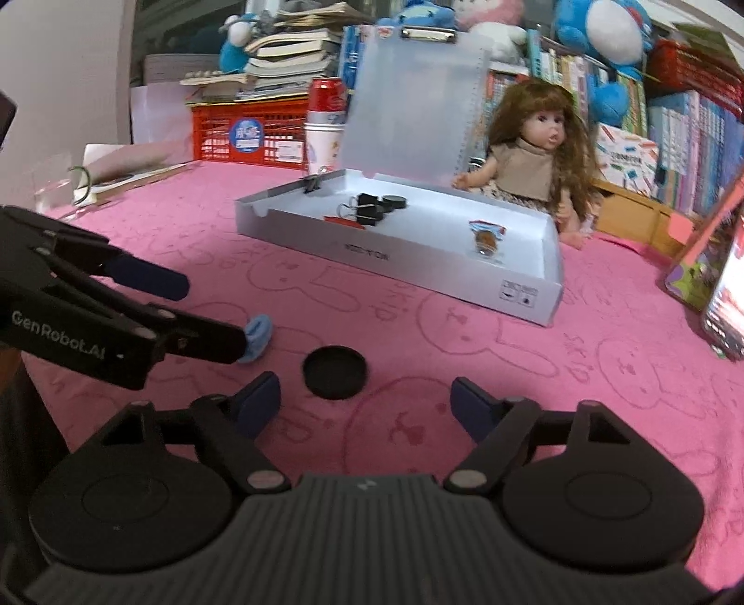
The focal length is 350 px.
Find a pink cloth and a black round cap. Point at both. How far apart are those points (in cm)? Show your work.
Pink cloth: pixel (621, 345), depth ~ 21.9 cm
Black round cap: pixel (334, 373), depth ~ 17.1 cm
Gap in the image plane ~ 21.8 cm
Depth gap = 21.9 - 17.1 = 4.8 cm
Straight-line distance = sqrt(gap in the image plane**2 + depth gap**2) = sqrt(21.8**2 + 4.8**2) = 22.3 cm
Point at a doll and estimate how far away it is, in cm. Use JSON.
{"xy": [538, 164], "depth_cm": 42.3}
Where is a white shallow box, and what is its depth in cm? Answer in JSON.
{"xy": [290, 221], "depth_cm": 28.9}
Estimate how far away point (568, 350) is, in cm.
21.0
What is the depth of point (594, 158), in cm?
40.9
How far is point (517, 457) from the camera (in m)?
0.065
